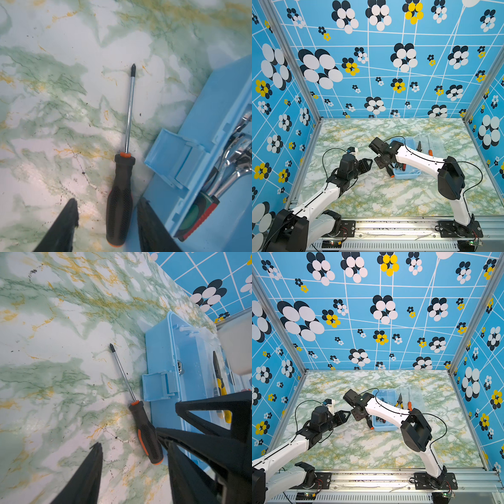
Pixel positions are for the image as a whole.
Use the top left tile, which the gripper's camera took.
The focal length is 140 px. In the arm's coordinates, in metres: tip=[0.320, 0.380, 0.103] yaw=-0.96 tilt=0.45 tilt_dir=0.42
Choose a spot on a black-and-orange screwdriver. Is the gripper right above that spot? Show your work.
Black-and-orange screwdriver: pixel (120, 199)
Where the gripper would land: (98, 164)
Gap right in the image ≈ 0.022 m
Gap up in the image ≈ -0.029 m
Image right, in the arm's axes = (cos(yaw), sin(yaw)) = (cos(-0.96), sin(-0.96)) = (0.574, -0.819)
Image up, in the arm's axes = (-sin(yaw), cos(yaw)) = (0.819, 0.574)
Move = gap right · image right + gap up · image up = 0.022 · (0.574, -0.819) + (-0.029) · (0.819, 0.574) = (-0.011, -0.035) m
New position = tip + move = (0.320, 0.380) + (-0.011, -0.035) = (0.309, 0.345) m
Length of the move = √((-0.011)² + (-0.035)²) = 0.037 m
Lined up (within 0.02 m)? 0.037 ≥ 0.02, so no
